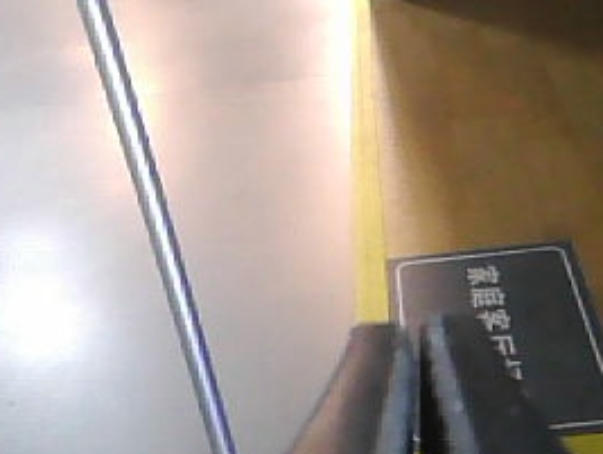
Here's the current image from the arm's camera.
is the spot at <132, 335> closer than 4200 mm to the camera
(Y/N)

Y

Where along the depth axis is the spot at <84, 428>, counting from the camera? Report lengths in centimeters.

157.0 cm

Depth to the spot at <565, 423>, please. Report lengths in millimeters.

1420 mm

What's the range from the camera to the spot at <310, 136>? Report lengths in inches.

86.4 in

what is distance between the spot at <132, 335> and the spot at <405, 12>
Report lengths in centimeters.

127.1 cm

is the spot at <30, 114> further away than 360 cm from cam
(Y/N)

N

